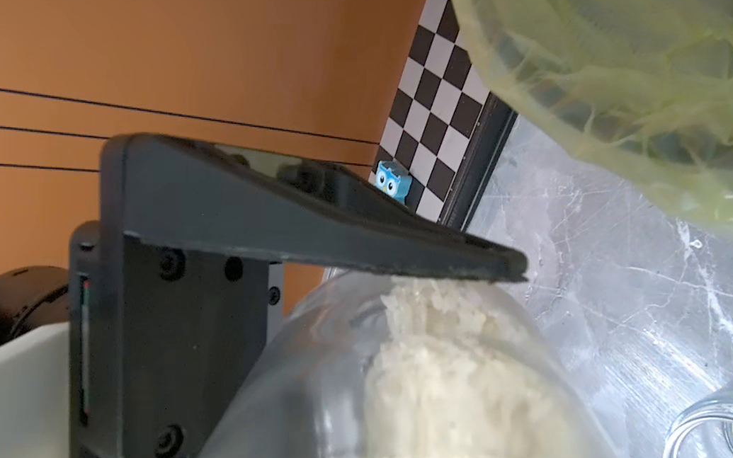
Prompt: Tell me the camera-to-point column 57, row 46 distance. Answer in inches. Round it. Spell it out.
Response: Twenty inches.

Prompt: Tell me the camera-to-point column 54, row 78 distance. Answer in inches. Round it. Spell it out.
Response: Twenty inches.

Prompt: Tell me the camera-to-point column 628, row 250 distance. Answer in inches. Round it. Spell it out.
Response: Fifteen inches.

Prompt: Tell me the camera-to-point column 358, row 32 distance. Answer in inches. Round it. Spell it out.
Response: Twenty-five inches.

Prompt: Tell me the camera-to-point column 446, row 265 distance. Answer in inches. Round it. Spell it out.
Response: Four inches.

